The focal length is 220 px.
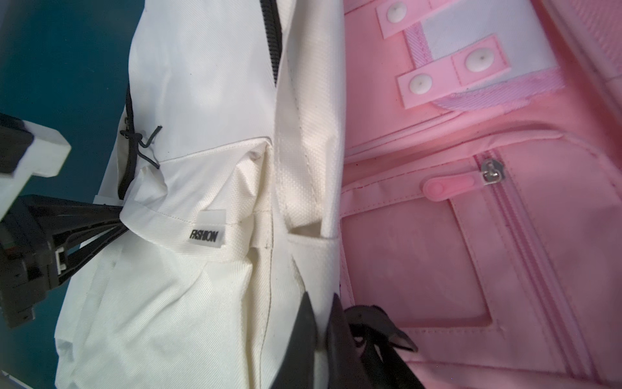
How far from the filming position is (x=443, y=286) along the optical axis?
0.124 m

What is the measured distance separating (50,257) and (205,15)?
221 mm

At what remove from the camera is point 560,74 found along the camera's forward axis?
0.372 ft

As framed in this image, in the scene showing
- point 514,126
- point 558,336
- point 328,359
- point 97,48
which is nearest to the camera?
point 328,359

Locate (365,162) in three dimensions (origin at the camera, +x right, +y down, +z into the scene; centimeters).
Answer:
(4.0, -1.7, 15.8)

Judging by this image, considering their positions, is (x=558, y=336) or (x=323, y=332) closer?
(x=323, y=332)

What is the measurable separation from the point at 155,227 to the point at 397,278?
18.4 centimetres

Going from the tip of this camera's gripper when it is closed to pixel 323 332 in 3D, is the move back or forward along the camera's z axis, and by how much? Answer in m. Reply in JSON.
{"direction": "back", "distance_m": 0.023}

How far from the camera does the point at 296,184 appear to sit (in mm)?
101

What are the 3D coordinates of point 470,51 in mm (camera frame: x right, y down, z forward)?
(98, -77, 132)

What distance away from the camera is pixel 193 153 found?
0.184 meters

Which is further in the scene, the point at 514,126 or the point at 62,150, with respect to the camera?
the point at 62,150

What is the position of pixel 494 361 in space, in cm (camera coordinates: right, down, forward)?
(9.2, 8.1, 10.8)

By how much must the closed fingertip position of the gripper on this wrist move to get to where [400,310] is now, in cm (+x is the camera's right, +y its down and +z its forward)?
(5.5, 1.9, 3.8)

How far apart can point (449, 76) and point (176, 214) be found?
0.211 metres

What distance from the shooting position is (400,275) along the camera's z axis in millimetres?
136

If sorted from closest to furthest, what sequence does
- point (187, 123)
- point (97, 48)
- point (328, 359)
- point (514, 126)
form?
point (328, 359)
point (514, 126)
point (187, 123)
point (97, 48)

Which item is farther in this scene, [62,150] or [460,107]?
[62,150]

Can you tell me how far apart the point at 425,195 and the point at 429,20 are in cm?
11.1

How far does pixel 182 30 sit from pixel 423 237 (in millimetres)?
262

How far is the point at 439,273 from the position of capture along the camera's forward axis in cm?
12.6

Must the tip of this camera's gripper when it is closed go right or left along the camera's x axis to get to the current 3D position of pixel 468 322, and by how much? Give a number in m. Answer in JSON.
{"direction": "right", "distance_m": 0.084}

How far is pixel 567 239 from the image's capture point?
0.101 metres

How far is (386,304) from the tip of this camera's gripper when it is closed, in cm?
6.6

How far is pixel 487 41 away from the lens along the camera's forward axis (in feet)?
0.423

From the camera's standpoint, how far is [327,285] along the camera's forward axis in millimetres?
80

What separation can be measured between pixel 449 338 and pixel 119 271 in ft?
0.929
